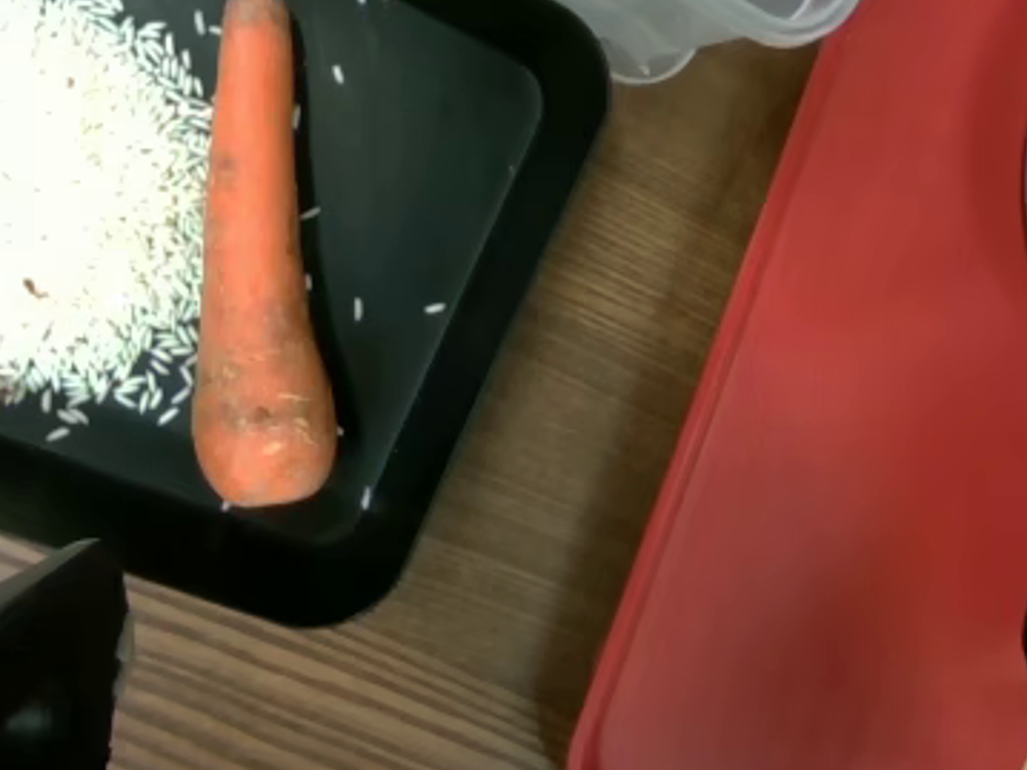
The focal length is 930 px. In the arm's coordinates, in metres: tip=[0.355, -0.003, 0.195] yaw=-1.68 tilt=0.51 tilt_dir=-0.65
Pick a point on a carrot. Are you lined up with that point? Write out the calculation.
Carrot: pixel (261, 385)
Spot straight below the gripper: (403, 352)
Gap right in the picture ≈ -0.041 m
Gap up in the picture ≈ -0.003 m
Picture right, in the arm's axes = (cos(yaw), sin(yaw)) = (cos(-1.68), sin(-1.68)) = (-0.109, -0.994)
Picture up, in the arm's axes = (-sin(yaw), cos(yaw)) = (0.994, -0.109)
Move = gap right * picture right + gap up * picture up = -0.041 * (-0.109, -0.994) + (-0.003) * (0.994, -0.109) = (0.001, 0.041) m
New position = tip + move = (0.355, -0.003) + (0.001, 0.041) = (0.356, 0.038) m
Distance to move = sqrt(0.001^2 + 0.041^2) = 0.041 m
Lined up (within 0.02 m)? 0.041 >= 0.02, so no
